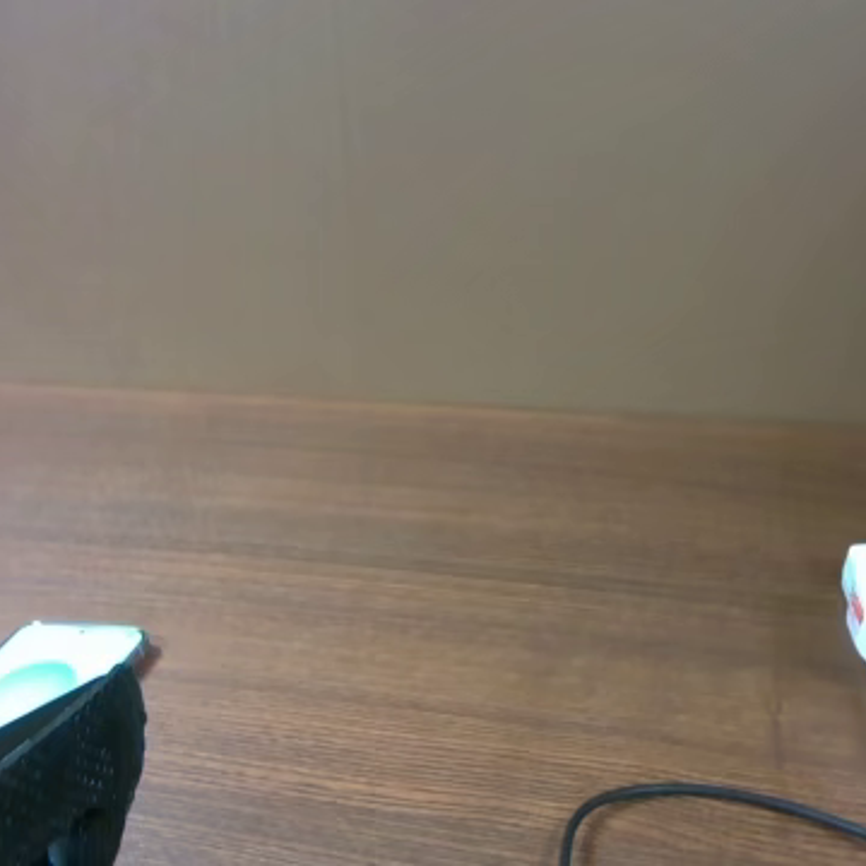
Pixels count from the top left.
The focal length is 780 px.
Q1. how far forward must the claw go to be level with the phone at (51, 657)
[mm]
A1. Approximately 217 mm.

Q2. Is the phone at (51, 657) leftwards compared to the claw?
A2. Yes.

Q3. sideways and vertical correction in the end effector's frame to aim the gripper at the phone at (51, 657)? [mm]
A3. 225 mm to the left / 180 mm down.

